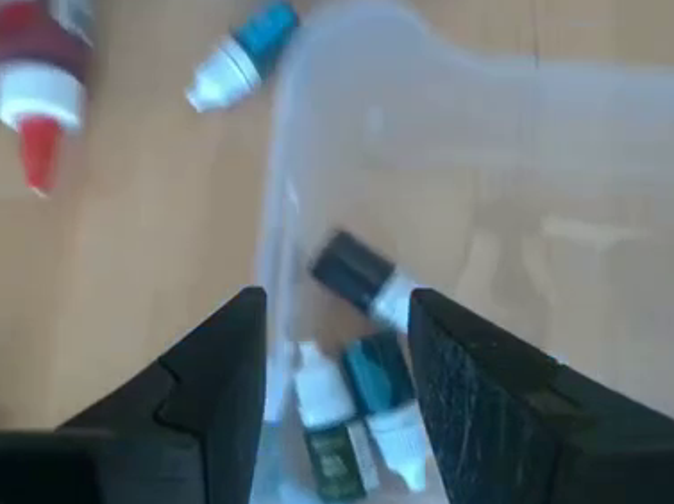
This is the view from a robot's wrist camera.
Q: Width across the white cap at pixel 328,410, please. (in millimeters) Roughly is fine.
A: 15 mm
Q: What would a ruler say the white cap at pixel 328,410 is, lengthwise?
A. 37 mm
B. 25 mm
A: B
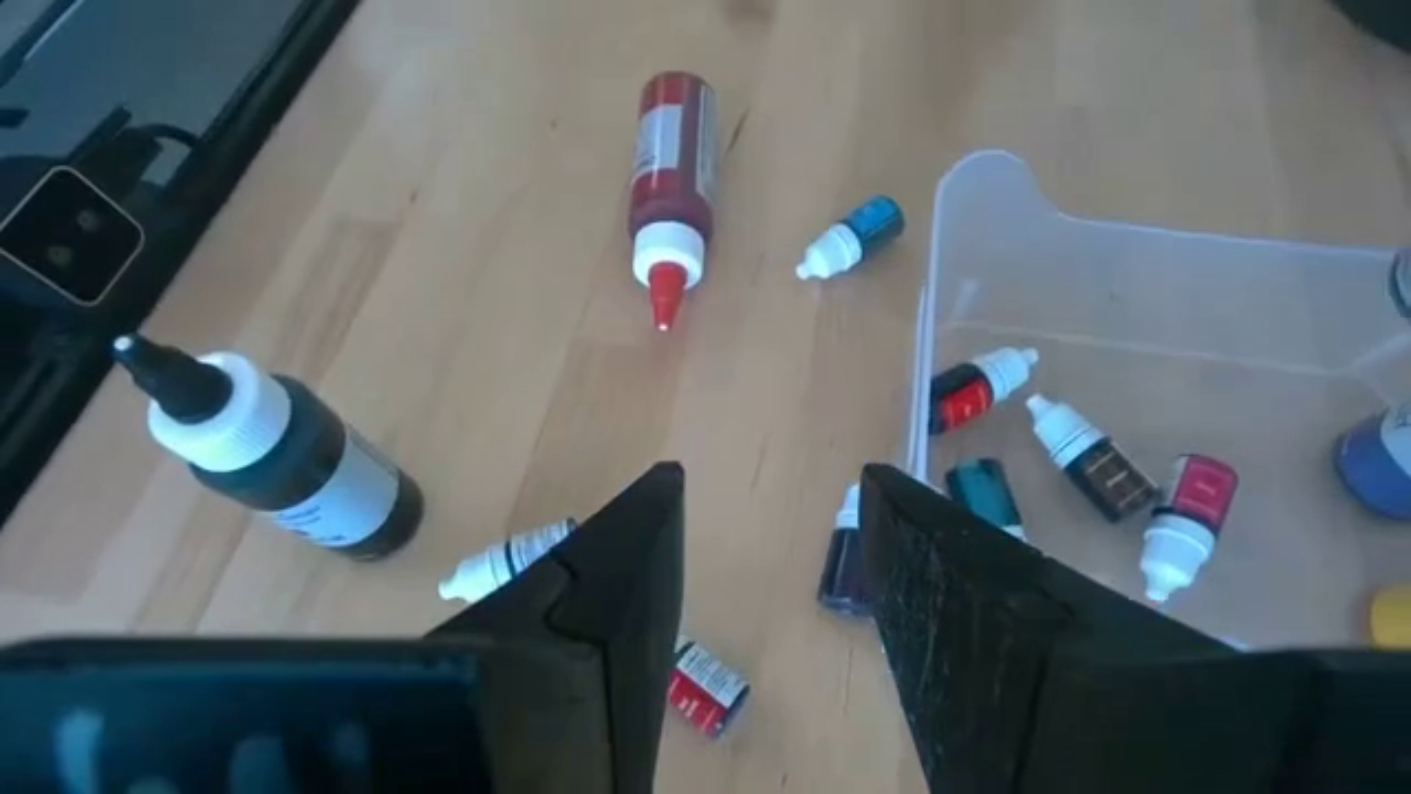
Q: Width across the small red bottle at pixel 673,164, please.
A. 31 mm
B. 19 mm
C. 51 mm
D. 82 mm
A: A
